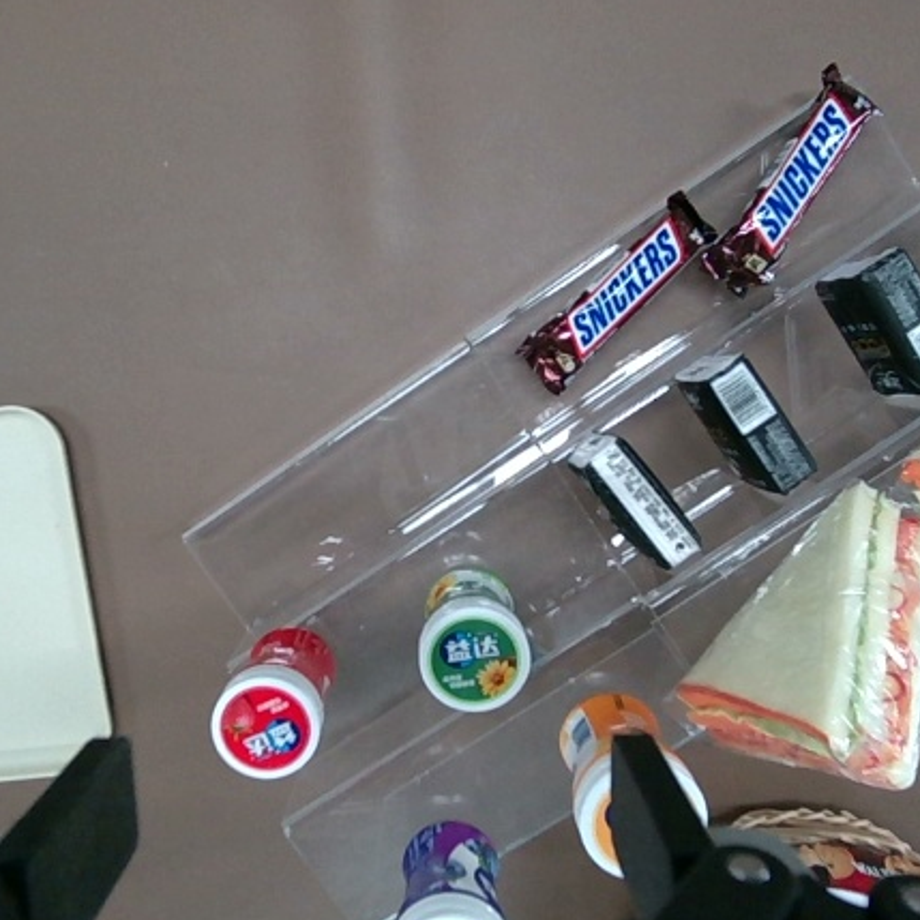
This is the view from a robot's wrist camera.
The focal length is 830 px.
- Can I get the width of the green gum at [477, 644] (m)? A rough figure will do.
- Roughly 0.05 metres.
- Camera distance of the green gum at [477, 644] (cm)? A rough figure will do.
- 41 centimetres, roughly.
